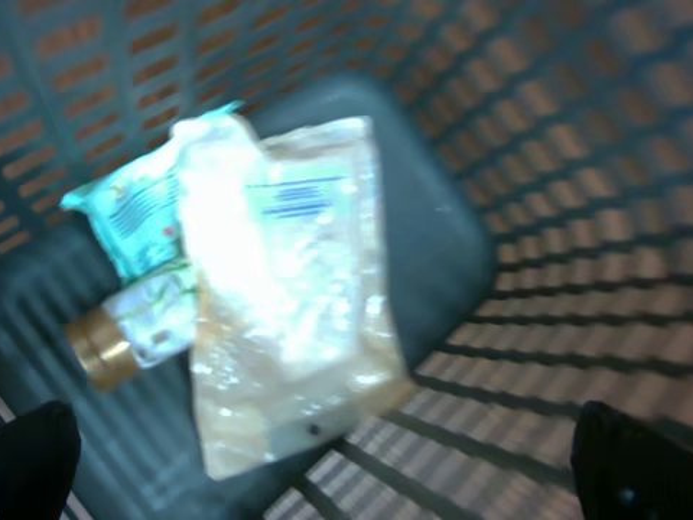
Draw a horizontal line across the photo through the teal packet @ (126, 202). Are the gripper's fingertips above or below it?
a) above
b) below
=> b) below
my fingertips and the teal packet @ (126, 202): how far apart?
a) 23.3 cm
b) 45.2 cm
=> a) 23.3 cm
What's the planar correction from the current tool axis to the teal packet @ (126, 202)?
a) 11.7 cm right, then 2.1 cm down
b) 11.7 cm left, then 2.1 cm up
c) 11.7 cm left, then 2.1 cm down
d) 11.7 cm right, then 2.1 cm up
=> c) 11.7 cm left, then 2.1 cm down
